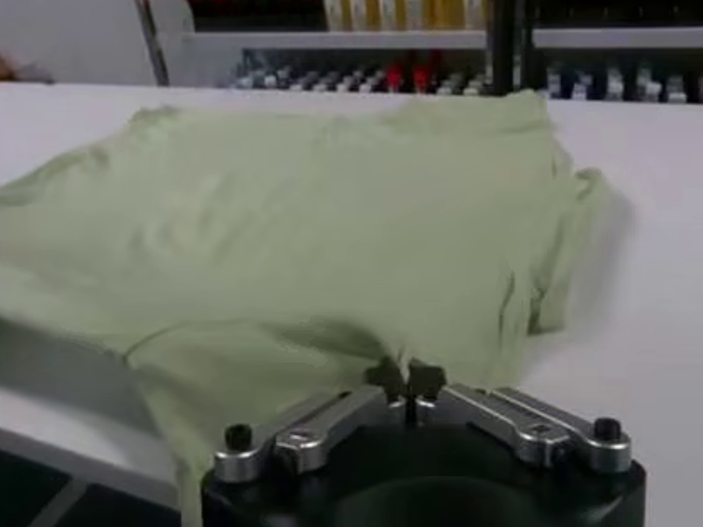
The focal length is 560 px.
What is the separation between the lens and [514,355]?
1.067 feet

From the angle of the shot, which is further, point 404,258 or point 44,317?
point 404,258

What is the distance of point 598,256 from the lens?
0.40m

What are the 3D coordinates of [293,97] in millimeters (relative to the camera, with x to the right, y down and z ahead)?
(-79, -230, 782)

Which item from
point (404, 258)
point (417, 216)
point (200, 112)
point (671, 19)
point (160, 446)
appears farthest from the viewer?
point (671, 19)

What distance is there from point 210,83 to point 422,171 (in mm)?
1432

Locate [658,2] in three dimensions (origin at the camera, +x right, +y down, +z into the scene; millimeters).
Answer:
(675, -574, 1173)

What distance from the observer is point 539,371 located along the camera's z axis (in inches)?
12.64

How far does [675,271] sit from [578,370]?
0.411ft

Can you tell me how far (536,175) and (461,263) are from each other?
0.485ft

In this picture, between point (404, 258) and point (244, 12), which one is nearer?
point (404, 258)

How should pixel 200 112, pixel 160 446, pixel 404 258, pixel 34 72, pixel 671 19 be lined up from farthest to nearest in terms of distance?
pixel 34 72, pixel 671 19, pixel 200 112, pixel 404 258, pixel 160 446

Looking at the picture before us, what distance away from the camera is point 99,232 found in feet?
1.63

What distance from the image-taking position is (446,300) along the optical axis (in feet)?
1.21

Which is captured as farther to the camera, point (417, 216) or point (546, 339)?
point (417, 216)

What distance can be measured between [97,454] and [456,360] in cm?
20.3

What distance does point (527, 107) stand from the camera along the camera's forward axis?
0.62 meters

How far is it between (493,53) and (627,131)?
0.77 m

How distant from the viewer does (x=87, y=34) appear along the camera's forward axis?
100.07 inches

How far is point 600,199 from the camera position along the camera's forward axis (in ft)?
1.48

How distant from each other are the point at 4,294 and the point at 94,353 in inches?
2.54

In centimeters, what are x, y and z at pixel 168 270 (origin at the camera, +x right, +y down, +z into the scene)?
(-13.8, 0.5, 43.7)

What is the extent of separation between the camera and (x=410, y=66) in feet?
5.09
